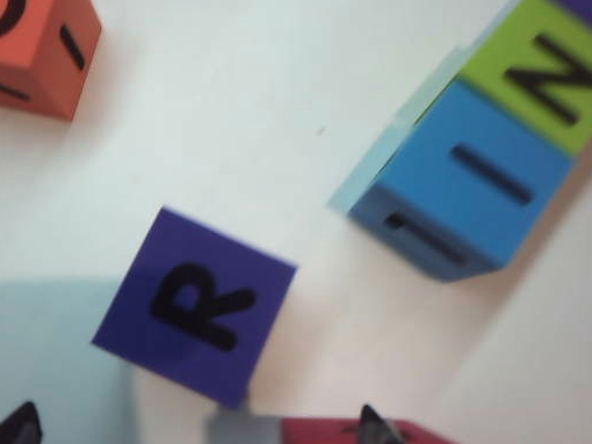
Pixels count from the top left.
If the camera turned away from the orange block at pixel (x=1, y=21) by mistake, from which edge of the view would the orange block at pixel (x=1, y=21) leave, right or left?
left
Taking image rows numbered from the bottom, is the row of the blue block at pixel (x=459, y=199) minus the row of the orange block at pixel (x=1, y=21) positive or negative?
negative
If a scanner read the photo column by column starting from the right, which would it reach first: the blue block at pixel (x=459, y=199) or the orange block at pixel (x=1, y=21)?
the blue block
